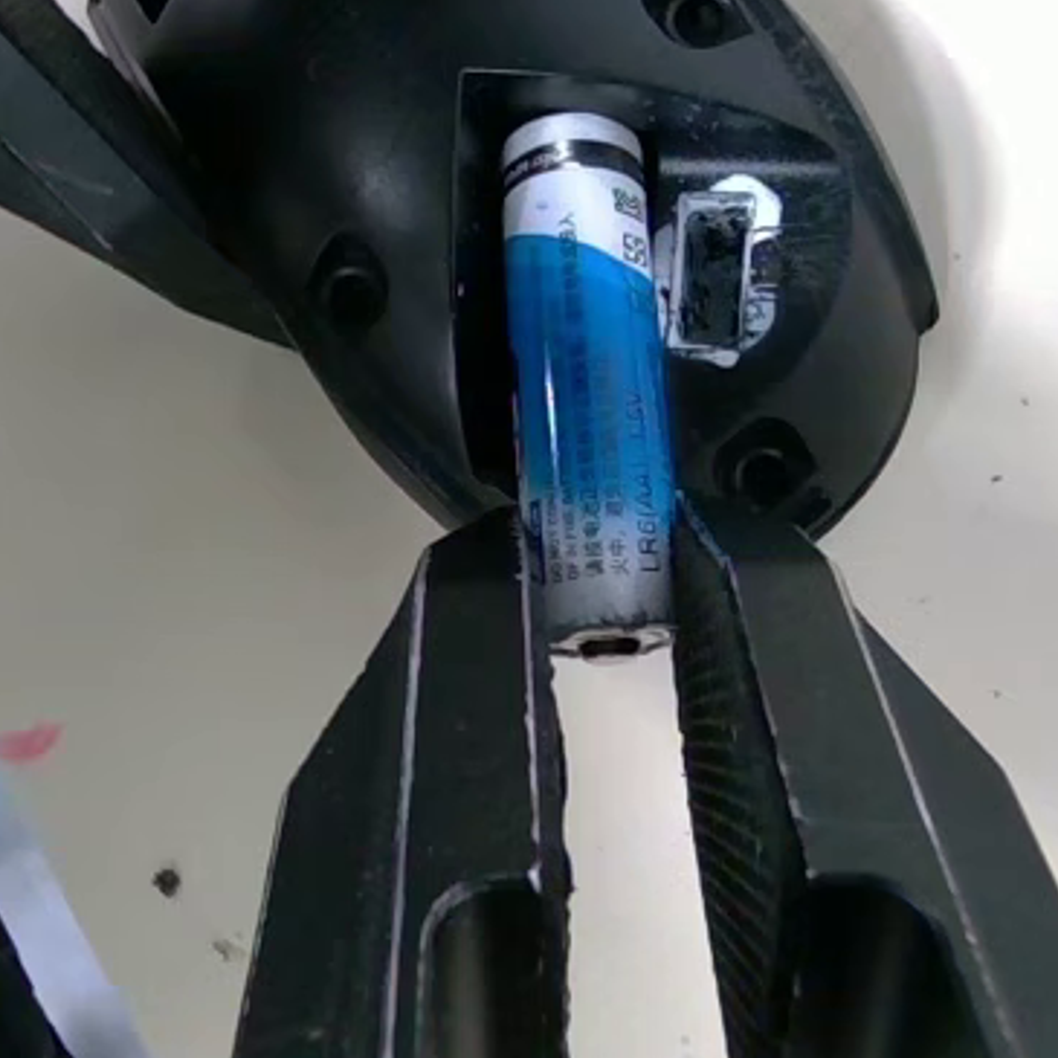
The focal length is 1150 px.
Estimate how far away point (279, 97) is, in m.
0.114
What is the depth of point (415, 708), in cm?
7.0
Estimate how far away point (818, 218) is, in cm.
10.0
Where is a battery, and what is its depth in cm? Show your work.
Pixel: (595, 491)
Endpoints: (573, 113), (607, 657)
Size in pixels = √((607 − 573)² + (657 − 113)²) = 545 px
Real size ≈ 4.8 cm
Distance from the camera = focal length × real size / size in pixels = 1150 × 4.8 / 545 = 10.1 cm
